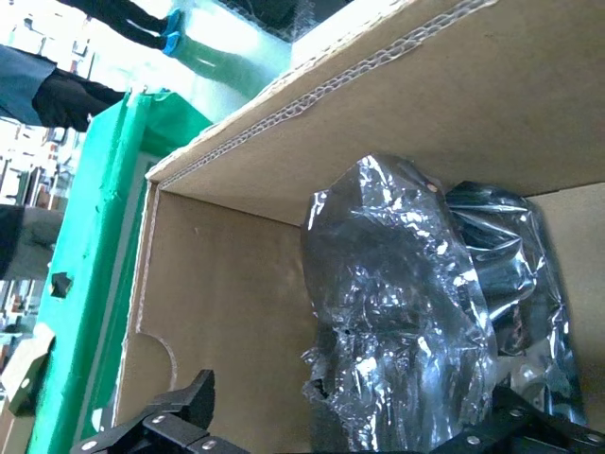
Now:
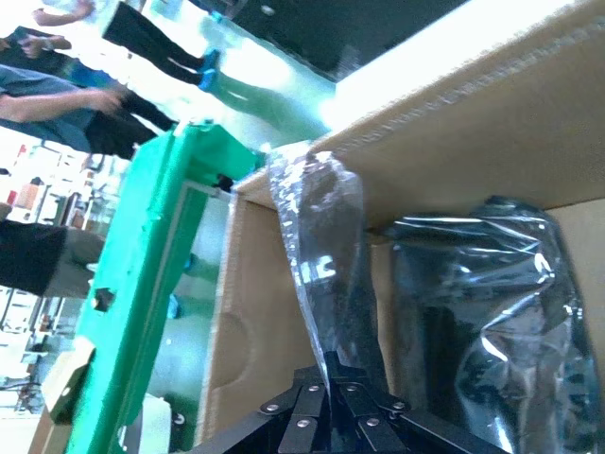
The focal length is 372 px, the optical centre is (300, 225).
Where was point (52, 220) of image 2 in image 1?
[15, 197]
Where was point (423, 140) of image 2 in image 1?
[366, 114]
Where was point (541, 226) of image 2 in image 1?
[522, 217]
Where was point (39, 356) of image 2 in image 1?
[13, 337]
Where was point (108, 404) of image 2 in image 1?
[68, 396]
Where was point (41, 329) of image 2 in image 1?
[13, 310]
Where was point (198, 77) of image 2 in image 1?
[162, 40]
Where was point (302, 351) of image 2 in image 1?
[239, 368]
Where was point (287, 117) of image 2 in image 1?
[256, 84]
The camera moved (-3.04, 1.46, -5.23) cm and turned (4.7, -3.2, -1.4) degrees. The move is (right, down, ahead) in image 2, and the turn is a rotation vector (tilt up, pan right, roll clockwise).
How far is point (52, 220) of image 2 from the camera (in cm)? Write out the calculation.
Same point in image 1: (15, 197)
Lens distortion: small
Without the rotation = (15, 197) rotated by (-4.7, 3.2, 1.4) degrees = (48, 222)
Disparity in x = 48 − 52 = -4 px, too small to triangulate
Depth ≈ 516.9 cm
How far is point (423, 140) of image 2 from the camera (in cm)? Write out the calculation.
Same point in image 1: (366, 114)
Lens distortion: small
Without the rotation = (366, 114) rotated by (-4.7, 3.2, 1.4) degrees = (388, 147)
Disparity in x = 388 − 423 = -35 px
Pixels from centre = 388 − 300 = 88 px
Depth = (focal length × move right − pixels from centre × move ahead) / disparity = (372 × (-3.04) − 88 × (-5.23)) / (-35) = (-1130.88 − (-460.24)) / (-35) = -670.64 / (-35) = 19.2 cm
